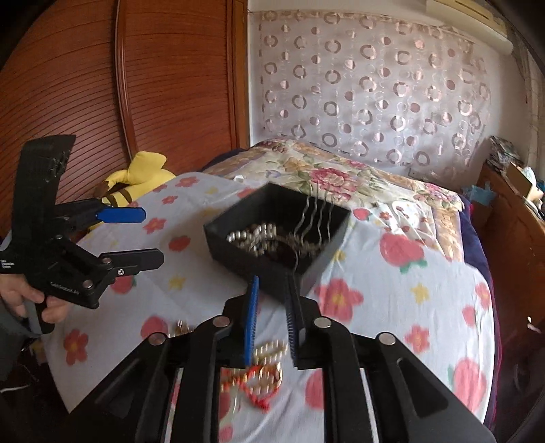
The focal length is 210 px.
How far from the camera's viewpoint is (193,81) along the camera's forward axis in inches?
32.28

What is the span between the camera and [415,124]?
133.8 cm

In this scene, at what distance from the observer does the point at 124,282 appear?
225 millimetres

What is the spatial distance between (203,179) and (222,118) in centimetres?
89.2

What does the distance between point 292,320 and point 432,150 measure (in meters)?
2.064

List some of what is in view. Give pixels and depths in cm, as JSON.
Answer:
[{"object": "wavy-pronged hair comb", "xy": [313, 218], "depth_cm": 26.6}]

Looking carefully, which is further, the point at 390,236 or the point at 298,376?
the point at 390,236

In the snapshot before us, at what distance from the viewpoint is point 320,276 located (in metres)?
0.236

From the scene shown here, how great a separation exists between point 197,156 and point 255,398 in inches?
45.28

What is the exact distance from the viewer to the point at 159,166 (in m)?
0.643

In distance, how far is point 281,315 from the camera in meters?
0.202

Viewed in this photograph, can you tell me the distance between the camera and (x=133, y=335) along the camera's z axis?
171mm

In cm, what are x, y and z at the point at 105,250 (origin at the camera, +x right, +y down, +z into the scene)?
(-27.7, 3.4, 26.9)

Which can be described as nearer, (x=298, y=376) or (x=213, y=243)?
(x=298, y=376)

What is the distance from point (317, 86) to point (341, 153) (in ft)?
2.291

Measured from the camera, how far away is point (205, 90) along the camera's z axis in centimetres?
91.0

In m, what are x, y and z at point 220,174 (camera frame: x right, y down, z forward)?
(-0.245, -0.264, 0.961)

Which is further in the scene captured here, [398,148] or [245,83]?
[245,83]
